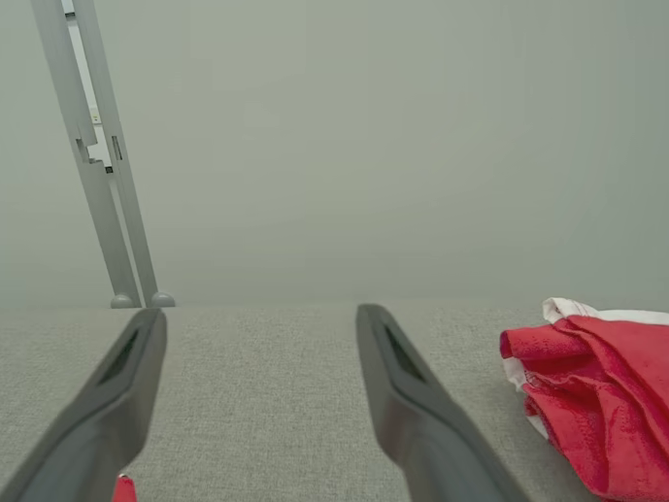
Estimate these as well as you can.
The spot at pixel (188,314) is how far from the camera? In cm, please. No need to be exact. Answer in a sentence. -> The camera is separated from the spot at pixel (188,314) by 47 cm.
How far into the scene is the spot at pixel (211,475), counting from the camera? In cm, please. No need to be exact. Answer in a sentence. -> The spot at pixel (211,475) has a depth from the camera of 26 cm.
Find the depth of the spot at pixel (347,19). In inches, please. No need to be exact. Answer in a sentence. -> The spot at pixel (347,19) has a depth from the camera of 25 in.
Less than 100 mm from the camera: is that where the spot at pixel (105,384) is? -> Yes
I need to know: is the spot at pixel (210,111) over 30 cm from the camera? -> Yes
